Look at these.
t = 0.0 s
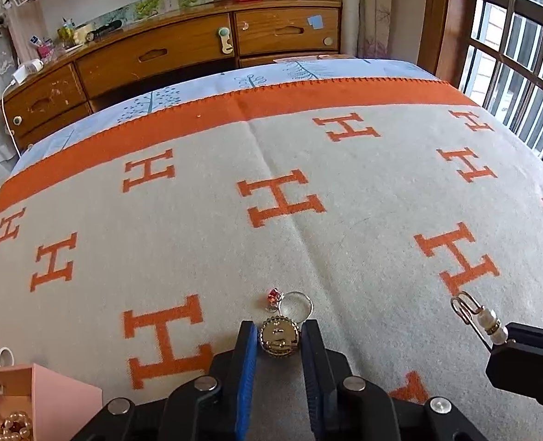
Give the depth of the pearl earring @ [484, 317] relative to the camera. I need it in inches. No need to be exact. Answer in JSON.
{"estimate_in": 3}
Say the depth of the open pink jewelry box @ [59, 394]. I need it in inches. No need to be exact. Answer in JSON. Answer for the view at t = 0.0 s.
{"estimate_in": 3}
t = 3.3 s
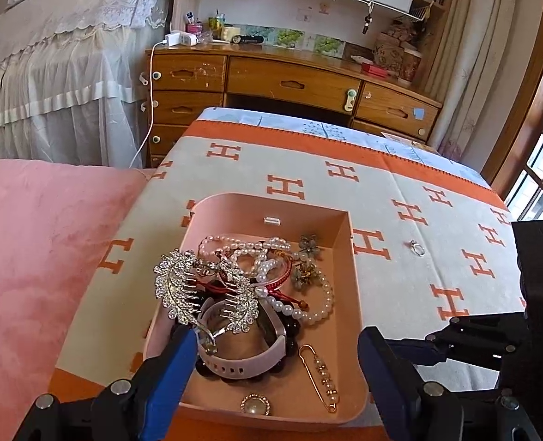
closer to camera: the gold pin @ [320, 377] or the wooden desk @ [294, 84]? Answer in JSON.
{"estimate": "gold pin"}
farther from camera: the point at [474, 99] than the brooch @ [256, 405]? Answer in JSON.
{"estimate": true}
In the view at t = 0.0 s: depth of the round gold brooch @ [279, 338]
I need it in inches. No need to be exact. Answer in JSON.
{"estimate_in": 5}
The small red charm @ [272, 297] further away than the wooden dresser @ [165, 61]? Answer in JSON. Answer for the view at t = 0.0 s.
{"estimate": false}
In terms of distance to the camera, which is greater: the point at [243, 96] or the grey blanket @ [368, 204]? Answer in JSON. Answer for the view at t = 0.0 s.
{"estimate": "point at [243, 96]"}
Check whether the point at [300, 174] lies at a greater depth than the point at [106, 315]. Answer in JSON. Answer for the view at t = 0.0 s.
{"estimate": true}
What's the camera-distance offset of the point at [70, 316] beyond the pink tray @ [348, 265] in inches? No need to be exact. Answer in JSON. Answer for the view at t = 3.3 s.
{"estimate_in": 4}
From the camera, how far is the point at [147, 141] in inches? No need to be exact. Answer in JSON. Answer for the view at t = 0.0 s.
{"estimate_in": 10}
